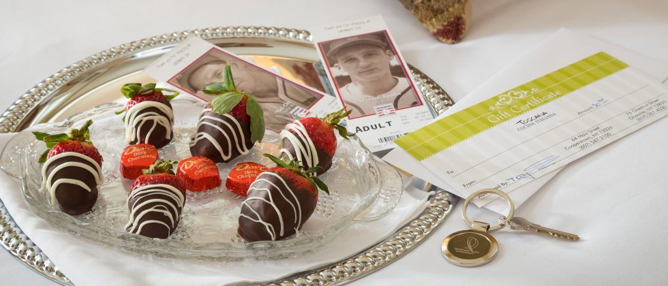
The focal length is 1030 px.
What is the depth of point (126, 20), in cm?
81.7
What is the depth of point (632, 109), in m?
0.684
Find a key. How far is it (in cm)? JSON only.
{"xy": [536, 228], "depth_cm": 58.8}
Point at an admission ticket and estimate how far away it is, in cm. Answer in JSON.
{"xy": [246, 76], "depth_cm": 72.2}
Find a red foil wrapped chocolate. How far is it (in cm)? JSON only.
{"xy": [198, 173], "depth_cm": 59.9}
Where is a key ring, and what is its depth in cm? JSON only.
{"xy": [482, 193], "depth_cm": 60.6}
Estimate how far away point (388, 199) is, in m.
0.605
